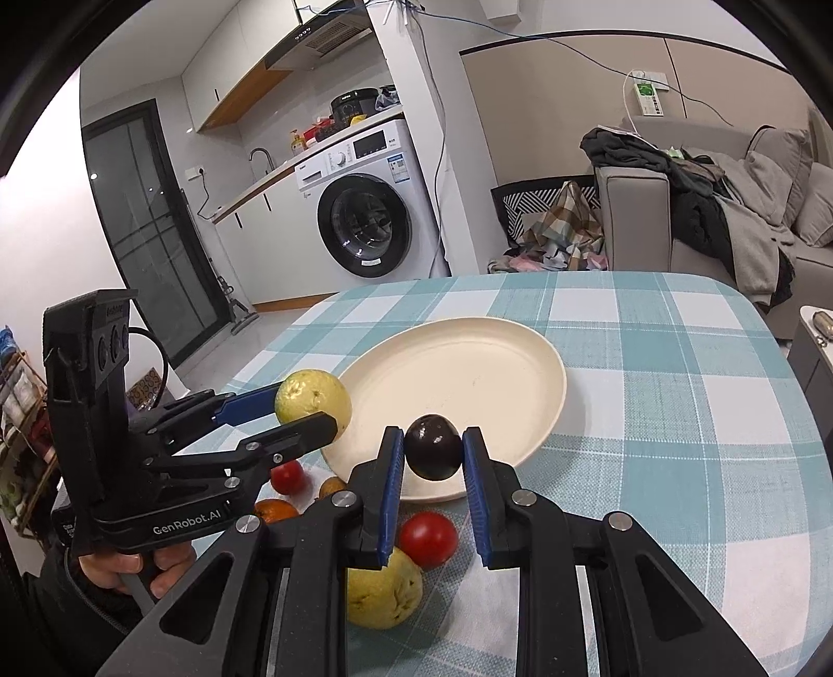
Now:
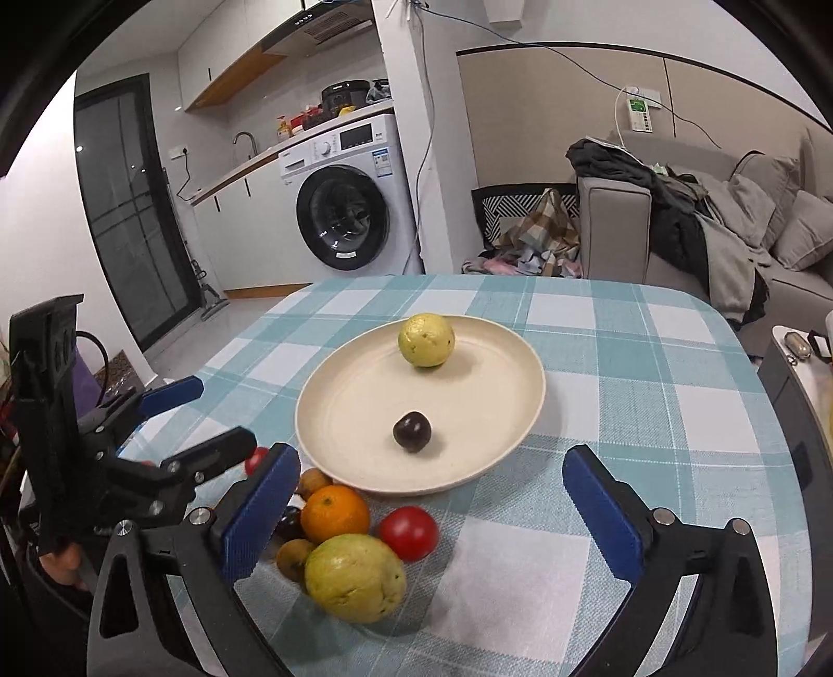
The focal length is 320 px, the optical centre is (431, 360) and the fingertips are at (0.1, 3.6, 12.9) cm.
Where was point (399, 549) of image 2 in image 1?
[416, 555]
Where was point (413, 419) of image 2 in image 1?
[432, 423]
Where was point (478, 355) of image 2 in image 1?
[498, 355]
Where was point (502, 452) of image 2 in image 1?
[524, 454]
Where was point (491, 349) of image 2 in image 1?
[511, 348]
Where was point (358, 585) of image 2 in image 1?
[372, 591]
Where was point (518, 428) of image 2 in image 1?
[539, 428]
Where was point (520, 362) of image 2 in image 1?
[541, 360]
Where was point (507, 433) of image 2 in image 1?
[529, 434]
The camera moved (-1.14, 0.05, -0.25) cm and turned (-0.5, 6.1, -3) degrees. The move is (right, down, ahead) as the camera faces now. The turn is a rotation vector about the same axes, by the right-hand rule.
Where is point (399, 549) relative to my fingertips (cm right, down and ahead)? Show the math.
Same point in image 1: (416, 555)
Lens distortion: large, but it has little effect on this depth
Without the rotation = (416, 555) rotated by (0.5, -6.1, 3) degrees = (371, 552)
Shift in x = 371 - 399 = -28 px
Pixels from centre = 371 - 431 = -60 px
Depth = (focal length * move right - pixels from centre * move ahead) / shift = (320 * (-1.14) - (-60) * (-0.25)) / (-28) = (-364.8 - 15) / (-28) = -379.8 / (-28) = 13.6 cm
Right of the camera ≈ -1.6 cm
Down from the camera ≈ 9.2 cm
From the fingertips = (right, down, depth) - fingertips = (-1.6, 9.2, 13.6) - (0.1, 3.6, 12.9) = (-1.7, 5.6, 0.7) cm
Would closing now pinch that exact spot? no
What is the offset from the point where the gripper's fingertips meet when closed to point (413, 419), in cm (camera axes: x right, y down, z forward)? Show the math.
Same point in image 1: (432, 423)
Lens distortion: small
Without the rotation = (432, 423) rotated by (0.5, -6.1, 3) degrees = (395, 420)
Shift in x = 395 - 413 = -18 px
Pixels from centre = 395 - 431 = -36 px
Depth = (focal length * move right - pixels from centre * move ahead) / shift = (320 * (-1.14) - (-36) * (-0.25)) / (-18) = (-364.8 - 9) / (-18) = -373.8 / (-18) = 20.8 cm
Right of the camera = (x - centre x) * depth / focal length = (413 - 431) * 20.8 / 320 = -1.2 cm
Down from the camera = (y - centre y) * depth / focal length = (419 - 360) * 20.8 / 320 = 3.8 cm
From the fingertips = (right, down, depth) - fingertips = (-1.2, 3.8, 20.8) - (0.1, 3.6, 12.9) = (-1.3, 0.2, 7.9) cm
Would closing now pinch that exact spot? no
